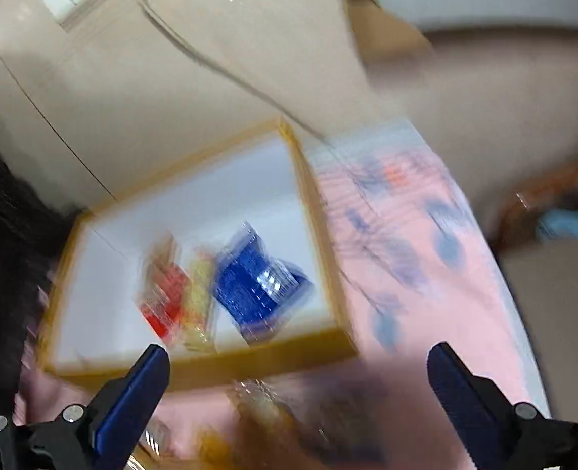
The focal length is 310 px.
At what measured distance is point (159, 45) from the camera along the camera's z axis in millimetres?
327

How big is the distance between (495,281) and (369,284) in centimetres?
13.1

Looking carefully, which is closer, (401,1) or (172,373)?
(172,373)

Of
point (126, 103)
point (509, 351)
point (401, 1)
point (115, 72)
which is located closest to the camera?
point (509, 351)

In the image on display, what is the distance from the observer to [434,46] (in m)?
0.348

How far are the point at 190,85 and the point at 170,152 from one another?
122 millimetres

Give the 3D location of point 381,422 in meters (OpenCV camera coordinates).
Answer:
(0.078, 0.157, 0.220)

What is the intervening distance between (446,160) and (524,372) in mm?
417

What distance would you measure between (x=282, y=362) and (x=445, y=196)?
261 mm

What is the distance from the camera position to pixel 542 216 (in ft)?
2.009

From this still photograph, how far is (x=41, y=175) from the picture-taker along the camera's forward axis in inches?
17.41

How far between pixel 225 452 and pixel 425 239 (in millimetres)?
294

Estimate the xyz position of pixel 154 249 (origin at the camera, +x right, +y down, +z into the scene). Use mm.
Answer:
(-202, 19, 438)

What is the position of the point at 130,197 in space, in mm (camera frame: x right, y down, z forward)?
(-205, -51, 363)

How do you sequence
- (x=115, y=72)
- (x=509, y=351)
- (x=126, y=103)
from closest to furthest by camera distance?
(x=509, y=351) < (x=115, y=72) < (x=126, y=103)

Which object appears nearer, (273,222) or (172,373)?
(172,373)

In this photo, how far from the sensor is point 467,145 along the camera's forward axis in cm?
48.5

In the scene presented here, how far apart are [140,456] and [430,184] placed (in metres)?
0.448

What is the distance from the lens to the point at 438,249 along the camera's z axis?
29.9 cm

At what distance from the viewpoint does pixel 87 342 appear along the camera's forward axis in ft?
1.042

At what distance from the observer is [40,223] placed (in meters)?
0.424

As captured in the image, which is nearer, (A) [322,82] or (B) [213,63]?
(B) [213,63]

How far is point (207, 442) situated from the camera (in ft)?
0.757
